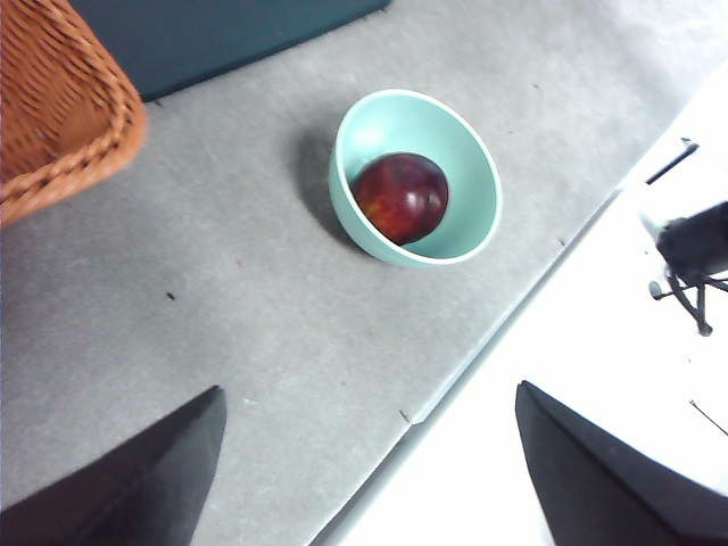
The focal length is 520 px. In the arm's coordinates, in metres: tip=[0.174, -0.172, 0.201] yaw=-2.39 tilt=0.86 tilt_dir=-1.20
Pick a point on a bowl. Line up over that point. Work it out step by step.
Bowl: at (478, 171)
Spot straight below the gripper: (239, 458)
Gap right in the picture ≈ 0.138 m
Gap up in the picture ≈ 0.191 m
Picture right, in the arm's axes = (cos(yaw), sin(yaw)) = (cos(-2.39), sin(-2.39)) = (-0.731, -0.683)
Picture up, in the arm's axes = (-sin(yaw), cos(yaw)) = (0.683, -0.731)
Move = gap right × picture right + gap up × picture up = 0.138 × (-0.731, -0.683) + 0.191 × (0.683, -0.731) = (0.030, -0.234) m
Goal = tip + move = (0.174, -0.172) + (0.030, -0.234) = (0.204, -0.406) m
Length of the move = √(0.030² + (-0.234)²) = 0.236 m
Lined up to begin with (within 0.02 m)? 0.236 ≥ 0.02, so no
